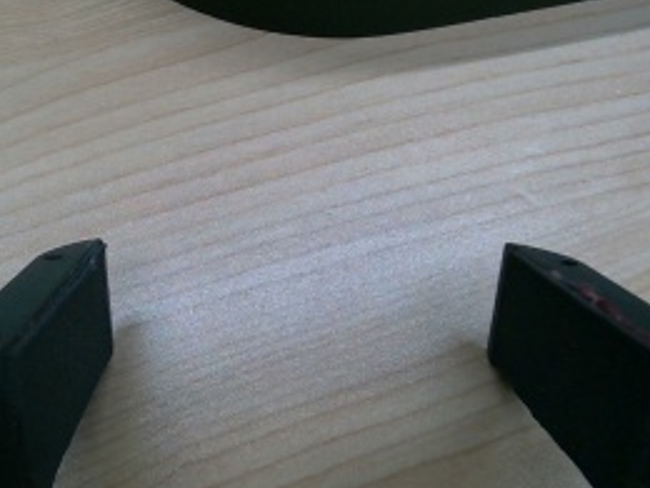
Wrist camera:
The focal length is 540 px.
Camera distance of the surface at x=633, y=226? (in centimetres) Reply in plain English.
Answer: 13.2 centimetres.
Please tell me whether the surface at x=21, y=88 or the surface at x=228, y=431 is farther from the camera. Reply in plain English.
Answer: the surface at x=21, y=88
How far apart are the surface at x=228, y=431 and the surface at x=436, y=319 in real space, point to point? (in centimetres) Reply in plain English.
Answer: I get 4.7 centimetres.
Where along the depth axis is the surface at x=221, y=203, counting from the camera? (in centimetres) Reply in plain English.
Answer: I'd estimate 12.0 centimetres.
